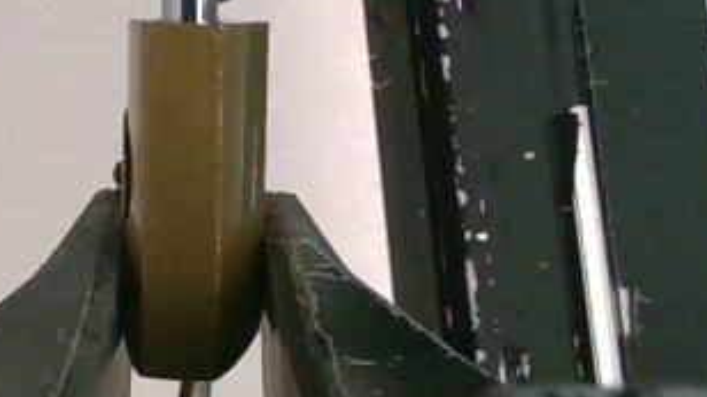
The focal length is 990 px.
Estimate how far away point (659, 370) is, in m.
0.390
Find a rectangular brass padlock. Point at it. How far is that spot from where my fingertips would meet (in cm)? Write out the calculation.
Where the fingertips would meet: pixel (199, 210), depth: about 14.9 cm
Rectangular brass padlock: pixel (193, 125), depth: about 10.8 cm
Ahead = object depth - fingertip depth = 10.8 - 14.9 = -4.1 cm
Right of the fingertips: about 0.0 cm
Down from the fingertips: about -1.4 cm
Distance = sqrt(ahead^2 + right^2 + down^2) = sqrt((-4.1)^2 + 0.0^2 + (-1.4)^2) = 4.3 cm
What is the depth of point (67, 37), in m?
0.382
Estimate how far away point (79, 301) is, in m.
0.099
